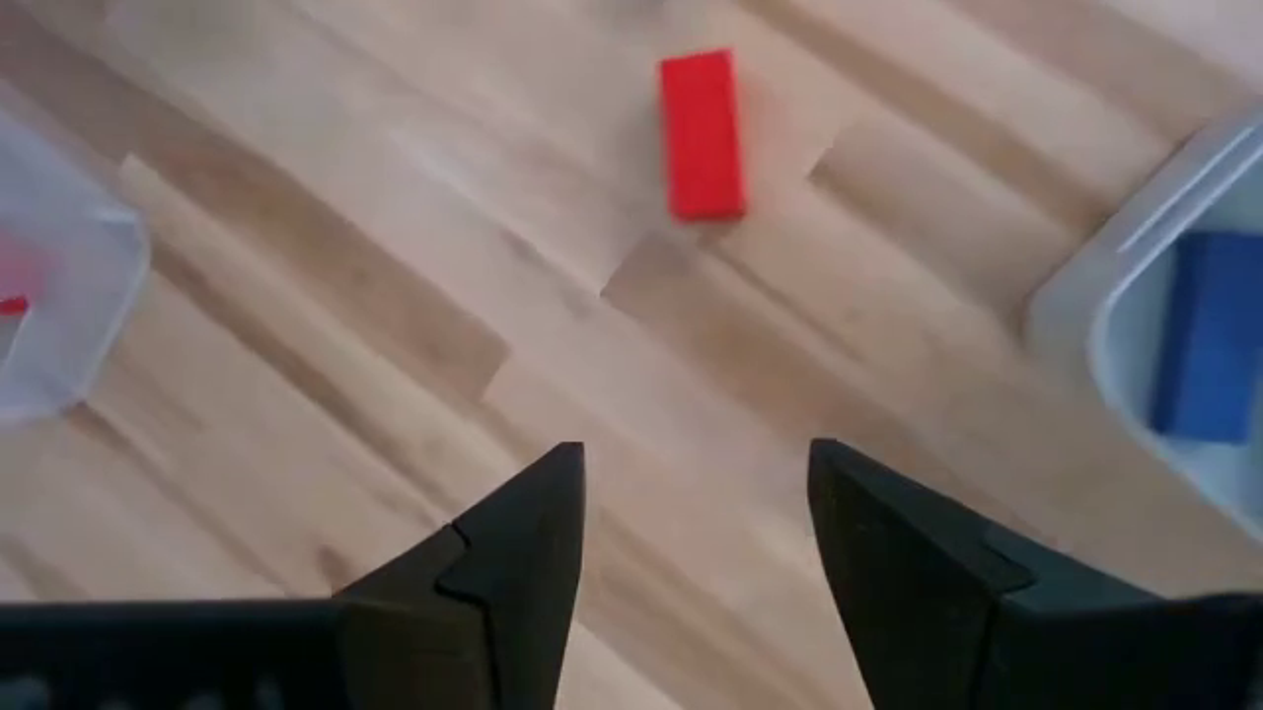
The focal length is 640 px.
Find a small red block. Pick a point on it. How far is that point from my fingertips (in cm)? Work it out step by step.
Where the fingertips would meet: pixel (706, 466), depth ≈ 10.9 cm
Small red block: pixel (703, 135), depth ≈ 24.6 cm
Forward = object depth − fingertip depth = 24.6 − 10.9 = 13.7 cm
Right of the fingertips ≈ 1.2 cm
Down from the fingertips ≈ -10.4 cm
Total distance = √(forward² + right² + down²) = √(13.7² + 1.2² + (-10.4)²) = 17.2 cm
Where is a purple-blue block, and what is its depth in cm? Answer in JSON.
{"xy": [1198, 330], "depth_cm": 23.0}
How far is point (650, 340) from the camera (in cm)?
28.8
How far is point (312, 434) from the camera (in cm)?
32.5
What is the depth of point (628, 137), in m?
0.282
